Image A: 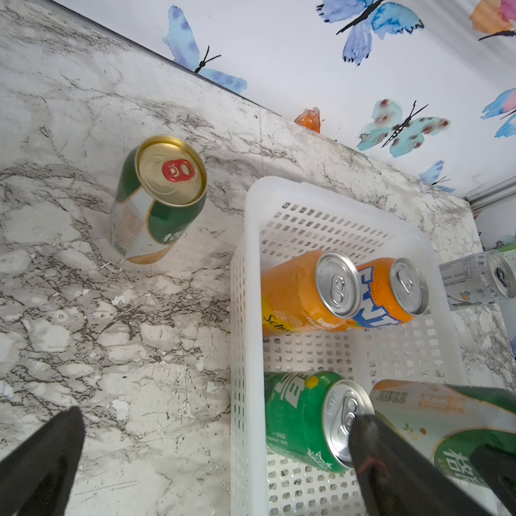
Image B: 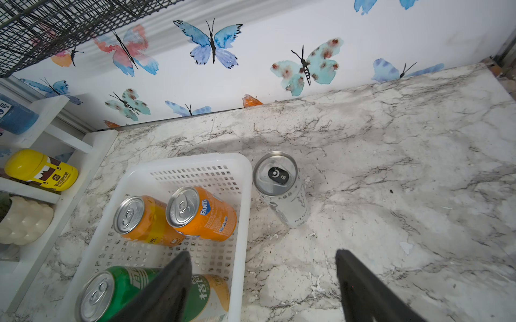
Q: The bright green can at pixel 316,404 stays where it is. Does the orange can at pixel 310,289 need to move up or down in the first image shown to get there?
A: down
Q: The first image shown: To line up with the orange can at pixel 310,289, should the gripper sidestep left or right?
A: right
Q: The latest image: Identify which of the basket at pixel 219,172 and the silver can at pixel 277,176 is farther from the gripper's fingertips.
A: the basket
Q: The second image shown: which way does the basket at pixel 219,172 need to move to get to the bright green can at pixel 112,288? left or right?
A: left
